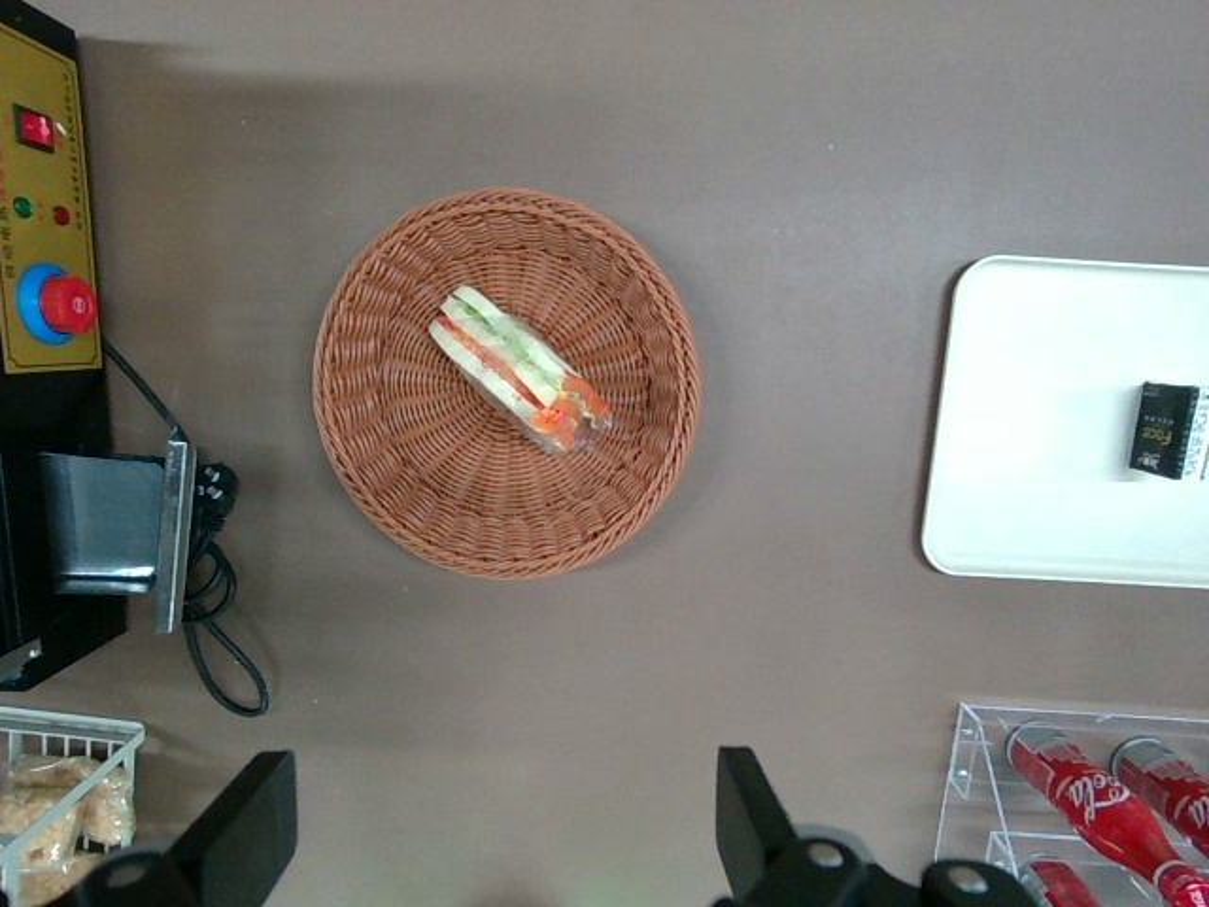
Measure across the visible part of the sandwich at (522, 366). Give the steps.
True size: about 5.2 cm
Edges: (493, 397), (545, 342)
Size in pixels = sqrt((545 - 493)^2 + (397 - 342)^2) = 76 px
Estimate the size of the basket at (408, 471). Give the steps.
True size: about 29.4 cm
Edges: (506, 189), (506, 577)
Size in pixels = 577 - 189 = 388 px
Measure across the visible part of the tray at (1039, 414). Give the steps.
True size: about 26.8 cm
Edges: (1063, 581), (1080, 262)
Size in pixels = sqrt((1080 - 1063)^2 + (581 - 262)^2) = 319 px
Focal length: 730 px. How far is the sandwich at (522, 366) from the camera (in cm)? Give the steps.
Depth = focal length * true size / size in pixels = 730 * 5.2 / 76 = 49.9 cm
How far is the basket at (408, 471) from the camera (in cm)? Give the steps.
Depth = focal length * true size / size in pixels = 730 * 29.4 / 388 = 55.3 cm
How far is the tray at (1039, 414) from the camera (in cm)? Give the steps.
Depth = focal length * true size / size in pixels = 730 * 26.8 / 319 = 61.3 cm
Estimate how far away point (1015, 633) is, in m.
0.641
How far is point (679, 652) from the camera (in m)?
0.646
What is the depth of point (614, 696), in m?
0.653
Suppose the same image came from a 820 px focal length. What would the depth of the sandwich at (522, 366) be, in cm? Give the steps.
Depth = focal length * true size / size in pixels = 820 * 5.2 / 76 = 56.1 cm
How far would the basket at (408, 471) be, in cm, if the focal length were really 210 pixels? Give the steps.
Depth = focal length * true size / size in pixels = 210 * 29.4 / 388 = 15.9 cm
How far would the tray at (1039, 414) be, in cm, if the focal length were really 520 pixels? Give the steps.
Depth = focal length * true size / size in pixels = 520 * 26.8 / 319 = 43.7 cm
